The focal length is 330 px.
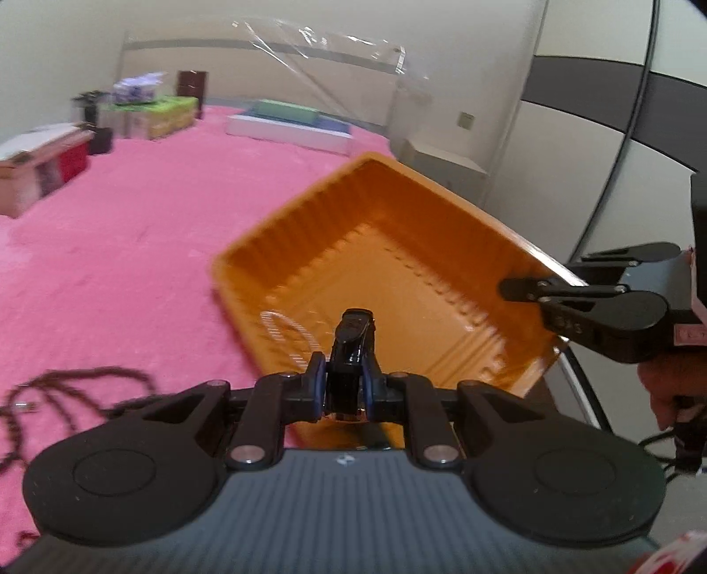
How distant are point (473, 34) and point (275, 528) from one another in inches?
79.43

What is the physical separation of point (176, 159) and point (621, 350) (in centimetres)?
74.9

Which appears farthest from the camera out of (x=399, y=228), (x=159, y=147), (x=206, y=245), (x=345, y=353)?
(x=159, y=147)

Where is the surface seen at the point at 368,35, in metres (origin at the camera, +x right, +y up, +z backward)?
(0.122, 1.270, -1.364)

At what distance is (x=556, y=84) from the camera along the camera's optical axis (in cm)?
112.9

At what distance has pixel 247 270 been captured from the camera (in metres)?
0.317

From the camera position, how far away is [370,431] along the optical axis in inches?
8.10

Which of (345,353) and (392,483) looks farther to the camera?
(345,353)

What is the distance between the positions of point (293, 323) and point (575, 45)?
170.8 cm

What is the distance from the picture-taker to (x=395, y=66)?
4.638 ft

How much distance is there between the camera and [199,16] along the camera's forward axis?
47.85 inches

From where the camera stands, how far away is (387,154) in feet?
3.373

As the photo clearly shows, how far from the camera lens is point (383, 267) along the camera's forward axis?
326 mm

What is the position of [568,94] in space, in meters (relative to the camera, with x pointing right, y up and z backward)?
(1.012, 0.840, -1.053)

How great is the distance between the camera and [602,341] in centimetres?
12.6

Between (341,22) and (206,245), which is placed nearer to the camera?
(206,245)

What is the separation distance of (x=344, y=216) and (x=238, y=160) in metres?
0.431

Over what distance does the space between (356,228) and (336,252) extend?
0.036 m

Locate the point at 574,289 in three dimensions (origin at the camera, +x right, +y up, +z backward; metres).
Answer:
(0.146, -0.006, -0.173)

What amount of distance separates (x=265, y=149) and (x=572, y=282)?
0.740 meters

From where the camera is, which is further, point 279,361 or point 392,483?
point 279,361

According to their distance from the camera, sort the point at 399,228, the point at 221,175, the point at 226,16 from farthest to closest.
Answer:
the point at 226,16 → the point at 221,175 → the point at 399,228

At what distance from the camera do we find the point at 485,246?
10.05 inches
